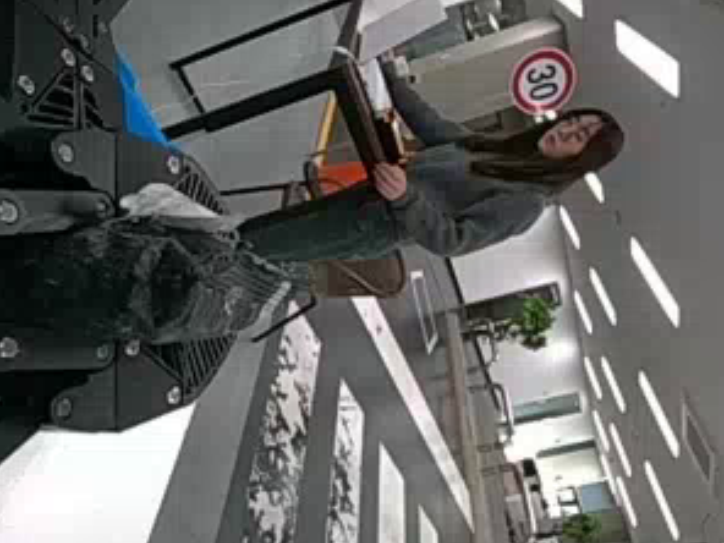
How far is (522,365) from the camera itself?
981.5cm

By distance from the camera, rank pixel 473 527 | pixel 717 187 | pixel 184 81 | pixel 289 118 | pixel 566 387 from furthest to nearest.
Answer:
pixel 566 387 → pixel 473 527 → pixel 289 118 → pixel 717 187 → pixel 184 81

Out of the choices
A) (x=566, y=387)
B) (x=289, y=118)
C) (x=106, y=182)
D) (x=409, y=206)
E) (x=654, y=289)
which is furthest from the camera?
(x=566, y=387)

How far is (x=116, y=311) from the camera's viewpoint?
9.77 inches

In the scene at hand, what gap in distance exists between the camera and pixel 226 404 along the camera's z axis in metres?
2.196

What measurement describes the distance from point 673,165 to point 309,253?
4100 mm

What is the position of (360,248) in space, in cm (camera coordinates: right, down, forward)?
(0.0, -7.0, 162.0)

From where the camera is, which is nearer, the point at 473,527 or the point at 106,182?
the point at 106,182

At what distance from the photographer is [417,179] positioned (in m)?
1.545

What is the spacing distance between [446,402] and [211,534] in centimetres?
569.1

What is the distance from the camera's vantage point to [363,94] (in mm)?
1340

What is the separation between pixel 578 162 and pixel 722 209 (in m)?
2.986

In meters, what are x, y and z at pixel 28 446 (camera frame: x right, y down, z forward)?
(-0.278, 0.147, 0.464)

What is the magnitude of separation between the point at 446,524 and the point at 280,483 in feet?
10.025

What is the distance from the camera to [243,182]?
10.845ft

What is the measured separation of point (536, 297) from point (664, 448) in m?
3.387

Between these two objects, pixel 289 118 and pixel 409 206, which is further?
pixel 289 118

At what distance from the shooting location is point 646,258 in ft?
18.629

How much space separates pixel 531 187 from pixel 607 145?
0.262 meters

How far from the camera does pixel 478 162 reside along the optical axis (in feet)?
5.004

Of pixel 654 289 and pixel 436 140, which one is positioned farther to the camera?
pixel 654 289

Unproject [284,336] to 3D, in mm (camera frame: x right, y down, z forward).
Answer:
(-405, 348, 2888)

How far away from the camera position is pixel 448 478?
18.534 ft
